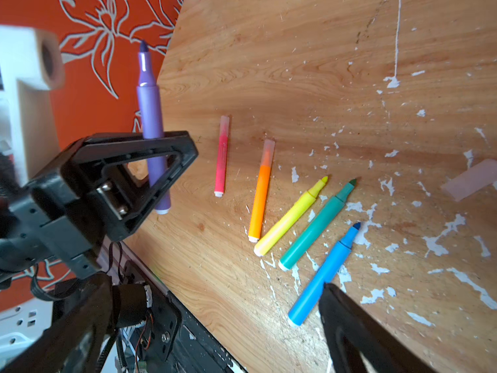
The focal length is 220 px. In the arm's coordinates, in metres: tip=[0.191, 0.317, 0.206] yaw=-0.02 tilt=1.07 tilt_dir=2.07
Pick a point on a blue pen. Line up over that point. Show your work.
Blue pen: at (322, 275)
Where the gripper would land: (344, 284)
Gap right in the image ≈ -0.015 m
Gap up in the image ≈ 0.008 m
Image right, in the arm's axes = (cos(yaw), sin(yaw)) = (cos(-0.02), sin(-0.02)) = (1.000, -0.020)
Image up, in the arm's axes = (-sin(yaw), cos(yaw)) = (0.020, 1.000)
Move = gap right × image right + gap up × image up = -0.015 × (1.000, -0.020) + 0.008 × (0.020, 1.000) = (-0.015, 0.008) m
Goal = tip + move = (0.191, 0.317) + (-0.015, 0.008) = (0.176, 0.325) m
Distance to move = √((-0.015)² + 0.008²) = 0.017 m
Lined up before the move (within 0.02 m)? 0.017 < 0.02, so yes
